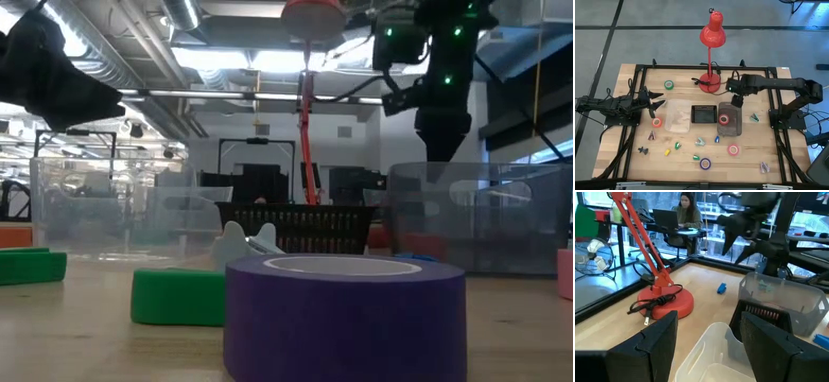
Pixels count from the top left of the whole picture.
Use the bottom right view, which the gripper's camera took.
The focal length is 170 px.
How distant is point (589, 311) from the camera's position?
1.212ft

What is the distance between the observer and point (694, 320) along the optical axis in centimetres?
41.1

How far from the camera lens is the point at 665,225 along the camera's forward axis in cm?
231.6

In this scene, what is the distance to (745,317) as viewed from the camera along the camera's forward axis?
9.9cm

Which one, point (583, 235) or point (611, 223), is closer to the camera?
point (611, 223)

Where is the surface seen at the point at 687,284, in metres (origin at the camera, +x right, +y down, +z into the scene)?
(-0.054, -0.010, 0.599)

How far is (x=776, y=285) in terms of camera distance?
1.782 feet

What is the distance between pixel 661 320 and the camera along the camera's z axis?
0.087 metres

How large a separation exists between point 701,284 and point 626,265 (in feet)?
9.537

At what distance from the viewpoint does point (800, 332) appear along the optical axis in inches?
16.06

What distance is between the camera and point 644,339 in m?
0.066

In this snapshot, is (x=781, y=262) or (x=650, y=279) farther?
(x=781, y=262)

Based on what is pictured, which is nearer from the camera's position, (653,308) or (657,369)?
(657,369)

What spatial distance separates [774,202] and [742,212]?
0.077 m

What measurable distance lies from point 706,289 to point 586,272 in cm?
263.0

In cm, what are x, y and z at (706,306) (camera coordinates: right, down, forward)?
(1.2, 5.4, 48.0)

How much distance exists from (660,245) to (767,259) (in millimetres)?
3168
